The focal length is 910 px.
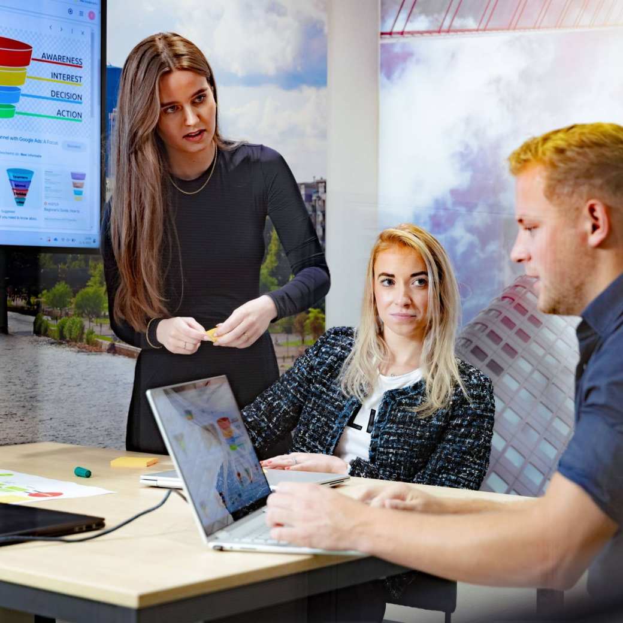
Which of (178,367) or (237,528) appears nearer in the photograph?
(237,528)

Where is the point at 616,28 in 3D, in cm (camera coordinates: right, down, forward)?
(49, -46, 148)

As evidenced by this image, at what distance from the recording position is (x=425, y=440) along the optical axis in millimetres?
2127

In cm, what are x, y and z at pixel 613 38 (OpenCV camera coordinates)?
(49, -45, 150)

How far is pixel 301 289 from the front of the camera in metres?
2.42

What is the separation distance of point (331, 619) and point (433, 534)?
1.83ft

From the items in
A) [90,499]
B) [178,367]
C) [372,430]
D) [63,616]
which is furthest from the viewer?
[178,367]

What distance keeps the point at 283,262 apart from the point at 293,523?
1263mm

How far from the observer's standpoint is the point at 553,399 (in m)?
1.51

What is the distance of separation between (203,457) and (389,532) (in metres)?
0.32

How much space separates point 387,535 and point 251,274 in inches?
53.4

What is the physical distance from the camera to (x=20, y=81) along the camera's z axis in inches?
105

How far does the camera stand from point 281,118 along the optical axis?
2.60 m

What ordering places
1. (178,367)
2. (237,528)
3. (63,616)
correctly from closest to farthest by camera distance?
1. (63,616)
2. (237,528)
3. (178,367)

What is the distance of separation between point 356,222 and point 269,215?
0.56 metres

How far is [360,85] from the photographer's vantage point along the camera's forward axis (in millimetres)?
2074

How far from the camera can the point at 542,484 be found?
4.78 feet

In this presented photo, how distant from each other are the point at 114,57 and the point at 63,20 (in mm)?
186

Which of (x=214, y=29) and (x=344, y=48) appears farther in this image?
(x=214, y=29)

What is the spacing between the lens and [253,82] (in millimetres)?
2641

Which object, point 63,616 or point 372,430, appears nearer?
point 63,616

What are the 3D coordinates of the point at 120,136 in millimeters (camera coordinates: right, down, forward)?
(-554, -507, 2656)

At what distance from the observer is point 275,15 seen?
263 cm
